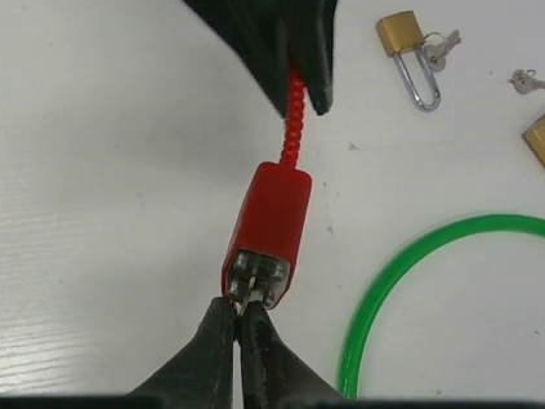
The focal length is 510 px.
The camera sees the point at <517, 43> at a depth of 42.9 cm.
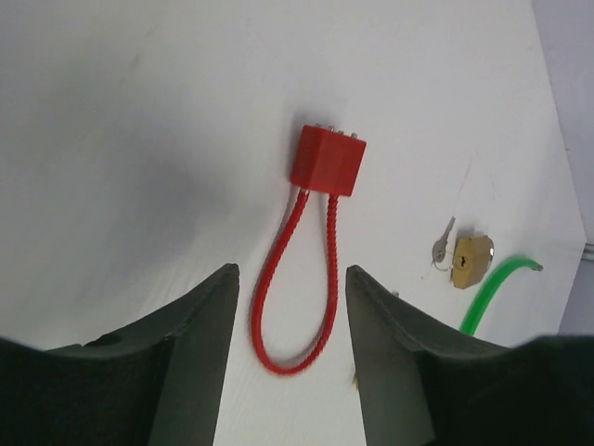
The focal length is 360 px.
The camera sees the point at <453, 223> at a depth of 31.8 cm.
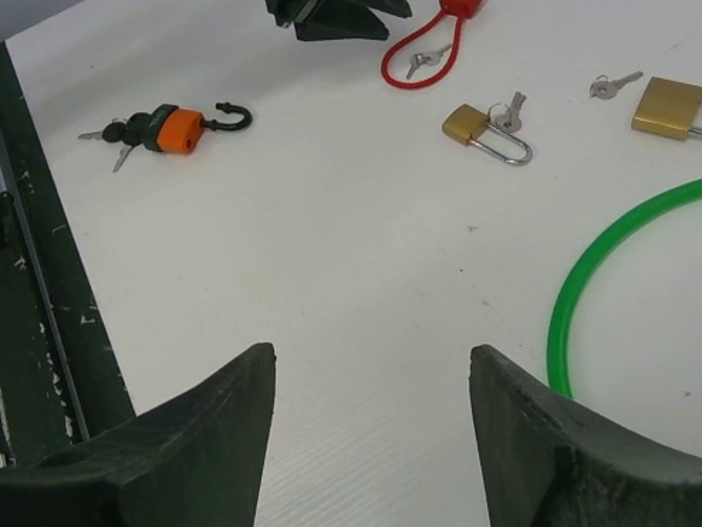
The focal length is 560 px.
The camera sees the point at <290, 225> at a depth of 43.7 cm.
